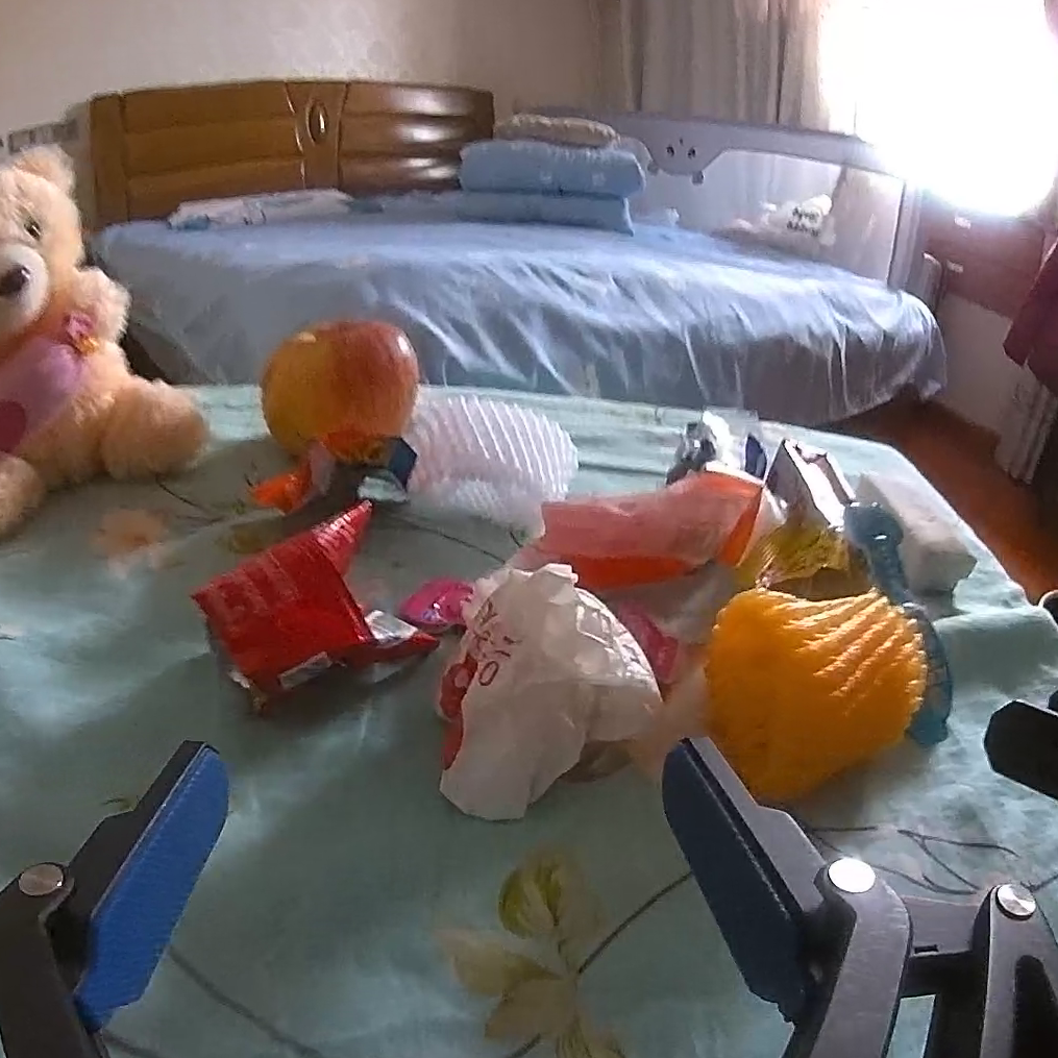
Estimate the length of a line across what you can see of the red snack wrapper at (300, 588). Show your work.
Real span ≈ 3.9 cm
Endpoints: (279, 543), (336, 667)
Span in pixels = √((336 - 279)² + (667 - 543)²) = 136 px
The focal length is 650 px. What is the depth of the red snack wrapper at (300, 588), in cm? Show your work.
Distance = focal length · real span / span in pixels = 650 · 3.9 / 136 = 18.6 cm
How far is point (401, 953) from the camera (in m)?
0.126
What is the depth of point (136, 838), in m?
0.078
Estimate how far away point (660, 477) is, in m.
0.315
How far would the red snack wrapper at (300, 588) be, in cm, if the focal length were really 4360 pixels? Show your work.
Distance = focal length · real span / span in pixels = 4360 · 3.9 / 136 = 125.0 cm
